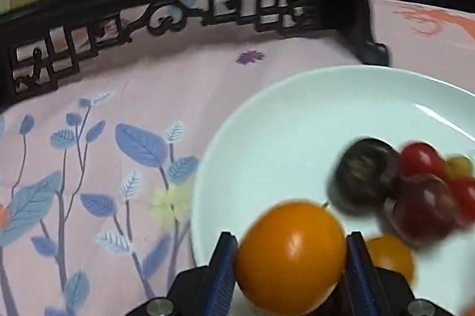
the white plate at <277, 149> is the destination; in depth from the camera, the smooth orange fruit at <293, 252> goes farther
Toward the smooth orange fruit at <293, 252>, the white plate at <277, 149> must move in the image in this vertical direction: down.
